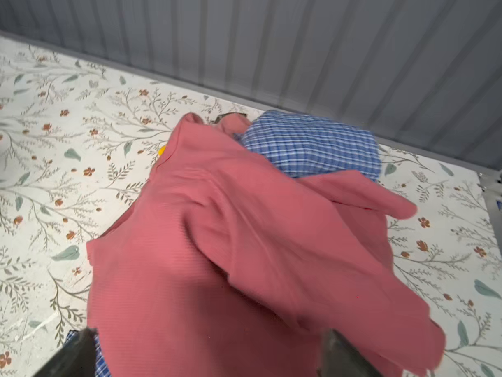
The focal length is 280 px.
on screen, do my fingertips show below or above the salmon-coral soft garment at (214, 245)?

below

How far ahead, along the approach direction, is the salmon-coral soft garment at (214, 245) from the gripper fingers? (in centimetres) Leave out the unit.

6.5

